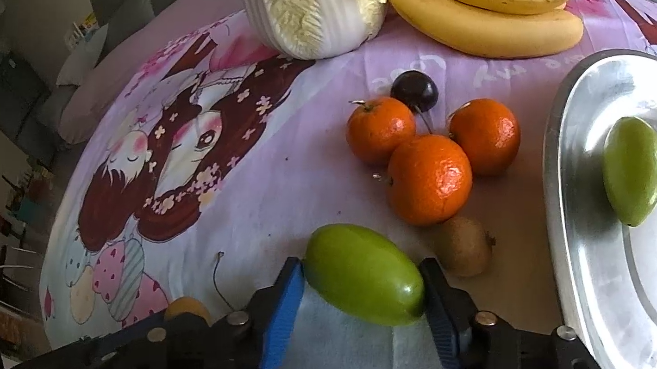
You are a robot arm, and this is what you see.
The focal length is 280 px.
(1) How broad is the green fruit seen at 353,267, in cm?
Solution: 3.4 centimetres
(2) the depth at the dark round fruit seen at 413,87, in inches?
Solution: 6.1 inches
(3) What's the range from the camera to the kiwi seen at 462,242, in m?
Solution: 0.105 metres
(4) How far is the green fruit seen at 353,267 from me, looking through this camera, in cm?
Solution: 10.3 centimetres
